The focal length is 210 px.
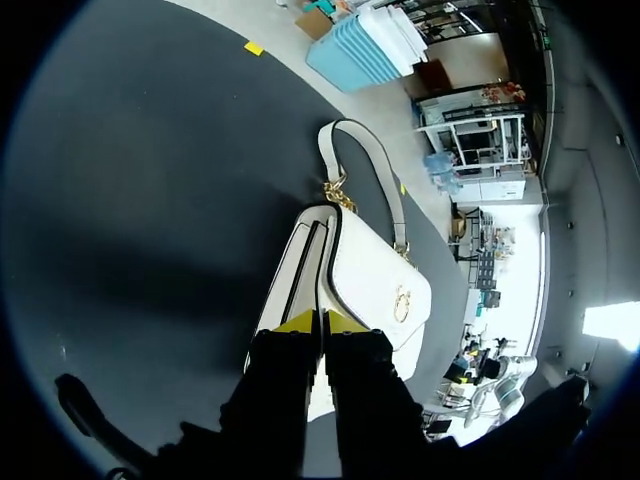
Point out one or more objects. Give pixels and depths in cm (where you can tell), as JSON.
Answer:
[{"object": "short golden chain", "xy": [339, 193]}, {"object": "white strap", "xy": [375, 165], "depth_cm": 24.2}, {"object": "golden clasp", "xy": [400, 301], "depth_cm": 17.2}]

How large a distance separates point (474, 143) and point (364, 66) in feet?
9.918

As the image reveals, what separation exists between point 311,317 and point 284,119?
0.146 m

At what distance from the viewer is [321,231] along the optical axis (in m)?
0.140

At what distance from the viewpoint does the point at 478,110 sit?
2.044m

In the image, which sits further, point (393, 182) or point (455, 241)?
point (455, 241)

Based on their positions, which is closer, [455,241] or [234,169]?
[234,169]

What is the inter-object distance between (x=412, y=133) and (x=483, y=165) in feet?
5.978

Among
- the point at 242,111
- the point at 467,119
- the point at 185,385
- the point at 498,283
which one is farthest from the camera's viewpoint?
the point at 498,283

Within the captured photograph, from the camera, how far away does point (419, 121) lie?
2892 millimetres

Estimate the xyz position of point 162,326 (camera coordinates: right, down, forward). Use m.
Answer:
(-0.089, 0.050, 0.088)

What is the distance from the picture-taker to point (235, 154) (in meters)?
0.123

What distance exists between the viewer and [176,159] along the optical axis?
0.315 ft

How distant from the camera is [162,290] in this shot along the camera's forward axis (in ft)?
0.298

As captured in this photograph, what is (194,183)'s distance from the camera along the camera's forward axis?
106 millimetres

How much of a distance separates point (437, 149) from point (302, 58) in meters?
3.062

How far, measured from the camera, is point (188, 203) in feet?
0.339

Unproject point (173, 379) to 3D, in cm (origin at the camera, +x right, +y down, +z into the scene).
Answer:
(-9.1, 8.8, 8.6)
